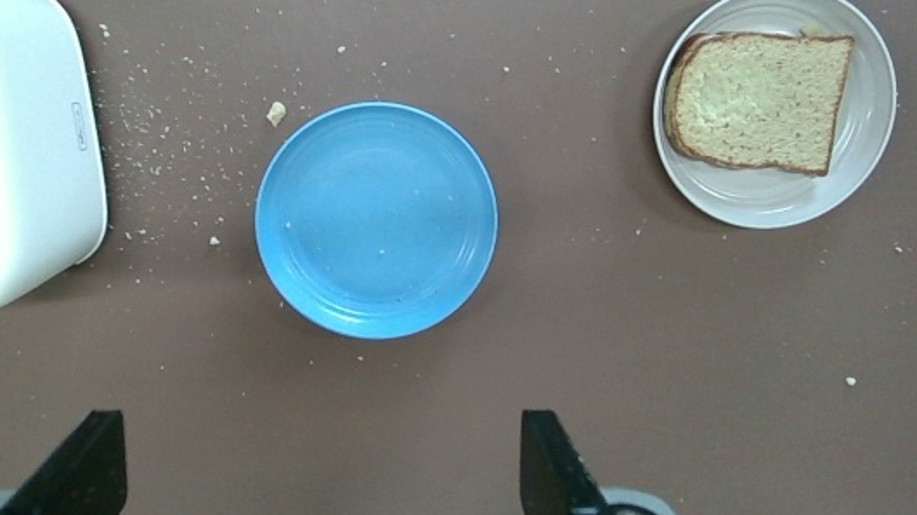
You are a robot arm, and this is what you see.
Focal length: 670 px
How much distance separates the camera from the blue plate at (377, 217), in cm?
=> ~56.9 centimeters
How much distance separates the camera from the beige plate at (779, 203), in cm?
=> ~56.4 centimeters
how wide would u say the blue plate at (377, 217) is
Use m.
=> ~0.201 meters
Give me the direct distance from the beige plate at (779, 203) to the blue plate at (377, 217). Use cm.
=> ~34.0 centimeters
